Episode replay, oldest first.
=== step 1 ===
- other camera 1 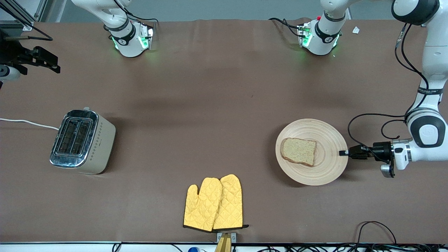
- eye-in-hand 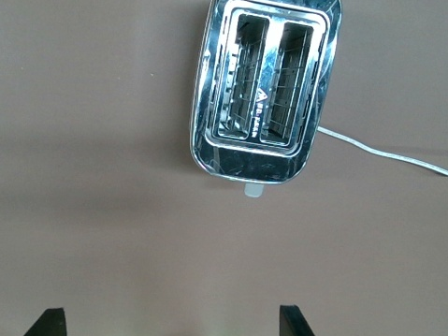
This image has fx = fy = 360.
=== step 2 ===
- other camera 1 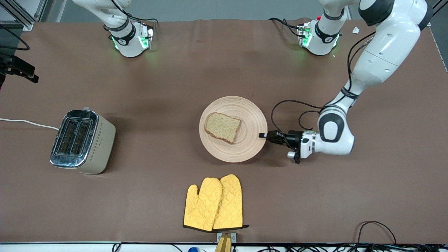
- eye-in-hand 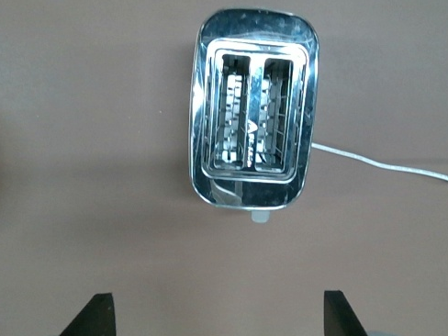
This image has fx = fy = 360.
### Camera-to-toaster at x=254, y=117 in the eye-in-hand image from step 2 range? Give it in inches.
17.2 inches

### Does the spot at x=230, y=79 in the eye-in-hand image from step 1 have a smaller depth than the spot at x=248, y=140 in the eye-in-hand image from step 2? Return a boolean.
False

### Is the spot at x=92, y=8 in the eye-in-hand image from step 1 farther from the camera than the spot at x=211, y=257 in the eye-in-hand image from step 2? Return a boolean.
False

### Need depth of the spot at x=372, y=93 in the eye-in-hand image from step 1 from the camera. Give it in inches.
24.9 inches

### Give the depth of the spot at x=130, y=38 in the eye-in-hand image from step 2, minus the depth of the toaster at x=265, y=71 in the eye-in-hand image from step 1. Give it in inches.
6.6 inches

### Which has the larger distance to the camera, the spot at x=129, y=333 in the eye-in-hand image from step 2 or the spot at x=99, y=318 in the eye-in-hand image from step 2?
The spot at x=129, y=333 in the eye-in-hand image from step 2

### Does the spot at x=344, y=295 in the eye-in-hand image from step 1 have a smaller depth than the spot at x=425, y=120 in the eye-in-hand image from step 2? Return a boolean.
False

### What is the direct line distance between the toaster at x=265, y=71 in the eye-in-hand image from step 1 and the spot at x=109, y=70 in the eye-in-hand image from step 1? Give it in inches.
11.0 inches

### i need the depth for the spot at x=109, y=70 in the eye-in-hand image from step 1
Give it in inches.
22.7 inches

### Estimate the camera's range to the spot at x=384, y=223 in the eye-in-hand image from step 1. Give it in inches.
27.2 inches

